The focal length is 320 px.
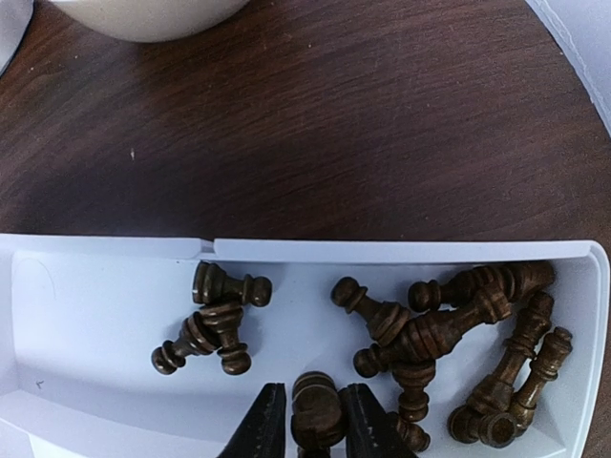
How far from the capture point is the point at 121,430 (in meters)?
0.110

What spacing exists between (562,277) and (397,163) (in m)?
0.085

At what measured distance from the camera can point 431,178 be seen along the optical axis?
5.03 inches

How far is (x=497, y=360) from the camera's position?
11.3 cm

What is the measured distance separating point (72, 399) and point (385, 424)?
0.475 ft

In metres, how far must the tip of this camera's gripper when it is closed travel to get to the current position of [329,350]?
0.025

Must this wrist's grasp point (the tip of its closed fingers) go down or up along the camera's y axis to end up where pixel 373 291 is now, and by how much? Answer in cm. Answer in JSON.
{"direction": "up", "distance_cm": 3.0}

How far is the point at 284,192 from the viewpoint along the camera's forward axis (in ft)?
0.416

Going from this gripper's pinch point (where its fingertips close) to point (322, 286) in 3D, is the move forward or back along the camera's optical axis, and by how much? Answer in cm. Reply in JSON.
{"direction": "forward", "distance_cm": 2.6}

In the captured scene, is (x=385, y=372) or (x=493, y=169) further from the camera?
(x=493, y=169)

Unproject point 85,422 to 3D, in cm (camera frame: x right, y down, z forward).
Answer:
(-10.8, 9.4, 11.0)

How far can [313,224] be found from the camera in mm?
125

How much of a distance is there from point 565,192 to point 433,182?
7.7cm

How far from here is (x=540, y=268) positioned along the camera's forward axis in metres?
0.105

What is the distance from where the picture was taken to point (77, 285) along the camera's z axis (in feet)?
0.388

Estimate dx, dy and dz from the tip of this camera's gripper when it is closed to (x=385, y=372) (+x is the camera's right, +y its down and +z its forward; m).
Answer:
(0.026, -0.002, 0.015)

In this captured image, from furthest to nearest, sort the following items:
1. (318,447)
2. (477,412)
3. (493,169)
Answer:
(493,169), (477,412), (318,447)

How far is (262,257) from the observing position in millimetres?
83

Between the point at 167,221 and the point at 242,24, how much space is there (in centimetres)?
10.3

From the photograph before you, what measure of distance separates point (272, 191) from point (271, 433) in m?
0.088

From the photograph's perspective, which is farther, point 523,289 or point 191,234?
point 191,234

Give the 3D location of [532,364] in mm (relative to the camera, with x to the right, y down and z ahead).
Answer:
(88, 55, 99)

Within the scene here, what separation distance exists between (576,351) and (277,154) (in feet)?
0.474

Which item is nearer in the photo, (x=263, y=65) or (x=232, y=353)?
(x=232, y=353)

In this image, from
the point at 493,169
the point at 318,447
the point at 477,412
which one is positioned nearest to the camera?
the point at 318,447

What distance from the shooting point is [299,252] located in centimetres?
8.3

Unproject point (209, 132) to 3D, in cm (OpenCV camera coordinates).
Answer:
(-4.3, -4.0, 13.0)
